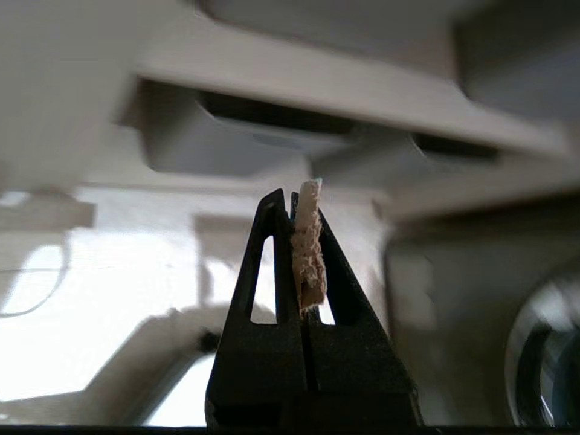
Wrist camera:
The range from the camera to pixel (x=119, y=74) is 297 millimetres.
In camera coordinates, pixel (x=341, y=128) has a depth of 612 millimetres.
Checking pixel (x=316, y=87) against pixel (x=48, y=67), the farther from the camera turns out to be pixel (x=316, y=87).
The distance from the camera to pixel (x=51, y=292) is 641 millimetres.
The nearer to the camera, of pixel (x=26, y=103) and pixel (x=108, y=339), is pixel (x=26, y=103).
